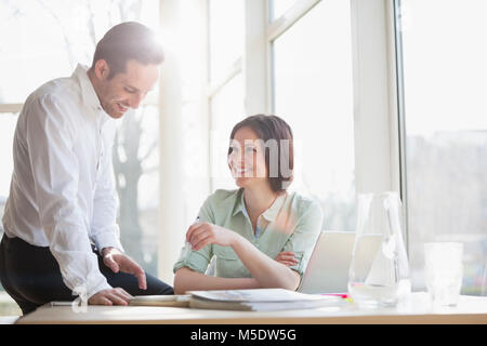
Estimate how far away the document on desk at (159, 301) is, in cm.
260.7
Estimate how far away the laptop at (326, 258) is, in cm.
337.1
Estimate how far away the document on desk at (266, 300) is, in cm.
248.5
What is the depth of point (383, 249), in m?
2.490
